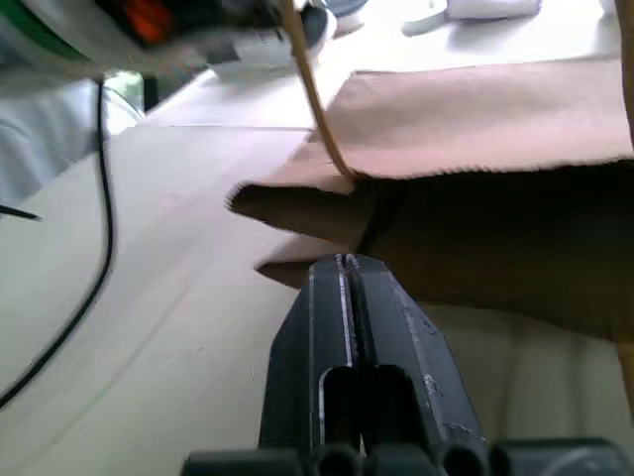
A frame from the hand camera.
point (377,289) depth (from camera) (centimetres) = 7.3
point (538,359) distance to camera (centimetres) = 15.6
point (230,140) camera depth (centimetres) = 44.0
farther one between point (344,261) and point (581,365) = point (581,365)
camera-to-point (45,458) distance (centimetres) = 21.8
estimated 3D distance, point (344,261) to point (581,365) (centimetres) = 12.4
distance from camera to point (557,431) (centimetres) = 13.8
